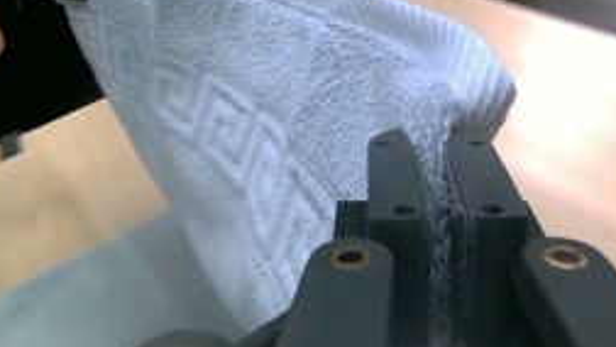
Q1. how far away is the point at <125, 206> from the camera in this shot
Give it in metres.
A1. 0.473

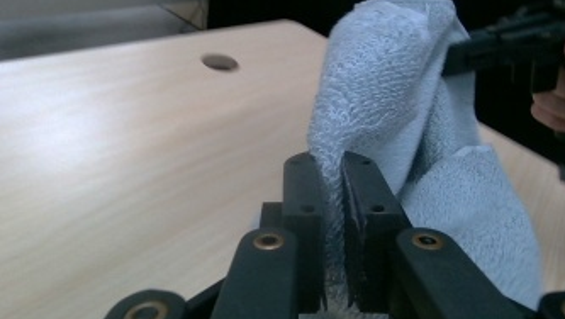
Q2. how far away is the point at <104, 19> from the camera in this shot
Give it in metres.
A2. 1.796

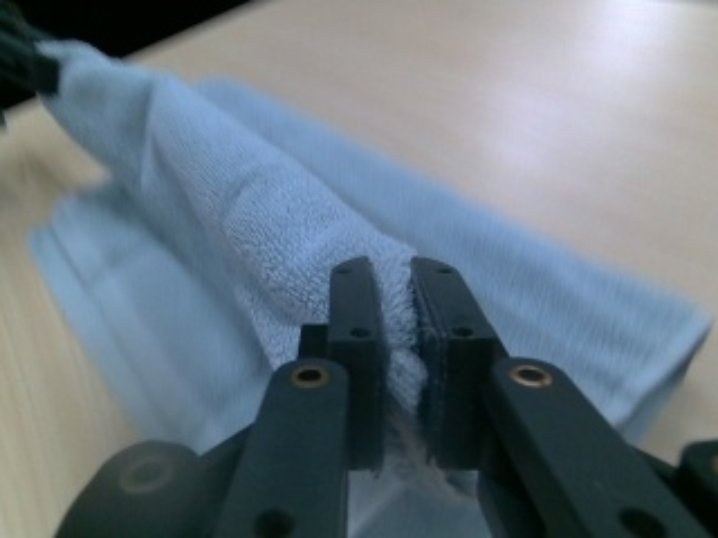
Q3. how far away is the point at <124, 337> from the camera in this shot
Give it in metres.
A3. 0.263

